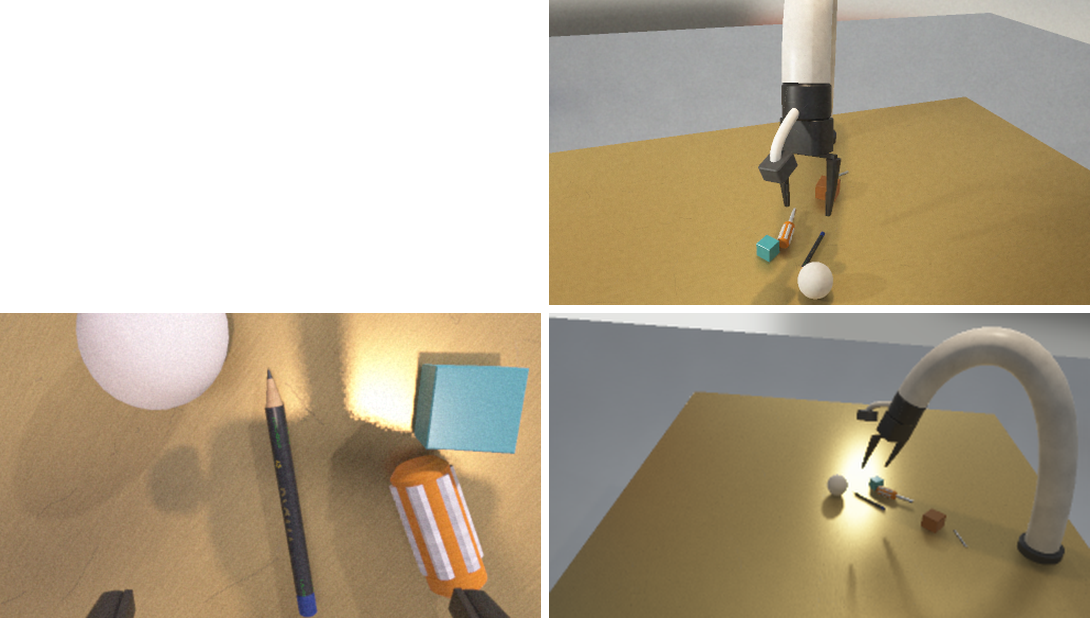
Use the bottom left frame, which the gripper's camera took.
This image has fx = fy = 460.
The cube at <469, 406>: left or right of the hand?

Right

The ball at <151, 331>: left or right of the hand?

Left

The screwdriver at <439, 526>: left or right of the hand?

Right

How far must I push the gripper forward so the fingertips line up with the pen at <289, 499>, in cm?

7.5 centimetres

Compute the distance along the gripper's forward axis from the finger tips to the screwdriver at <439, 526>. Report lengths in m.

0.052 metres

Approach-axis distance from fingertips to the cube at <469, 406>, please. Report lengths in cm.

5.7 centimetres

